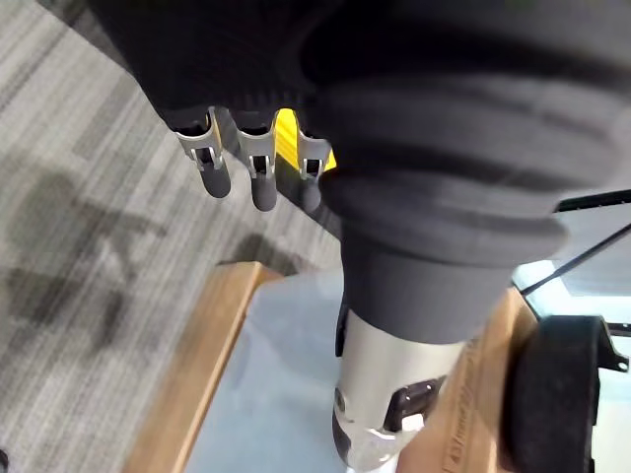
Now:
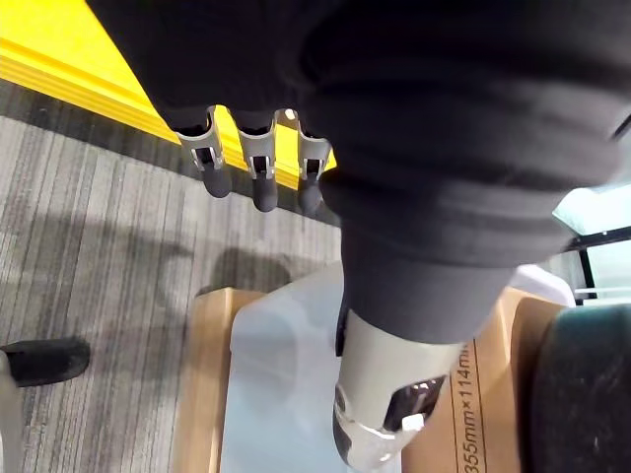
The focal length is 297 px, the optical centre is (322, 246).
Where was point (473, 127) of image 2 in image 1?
on the gripper
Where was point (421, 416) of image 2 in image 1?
on the gripper
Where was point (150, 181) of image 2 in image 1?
hidden
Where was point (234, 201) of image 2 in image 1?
hidden
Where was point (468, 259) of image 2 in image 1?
on the gripper
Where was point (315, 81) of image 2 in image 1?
on the gripper
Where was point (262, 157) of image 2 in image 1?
on the gripper
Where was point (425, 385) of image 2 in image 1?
on the gripper
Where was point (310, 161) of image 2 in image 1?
on the gripper
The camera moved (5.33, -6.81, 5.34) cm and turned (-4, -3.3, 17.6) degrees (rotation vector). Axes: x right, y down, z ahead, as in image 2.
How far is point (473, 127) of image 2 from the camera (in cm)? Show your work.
Match in image 1: it moves with the camera, so can't triangulate
Estimated depth: about 5.2 cm
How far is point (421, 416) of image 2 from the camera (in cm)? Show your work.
Match in image 1: it moves with the camera, so can't triangulate
Estimated depth: about 9.5 cm
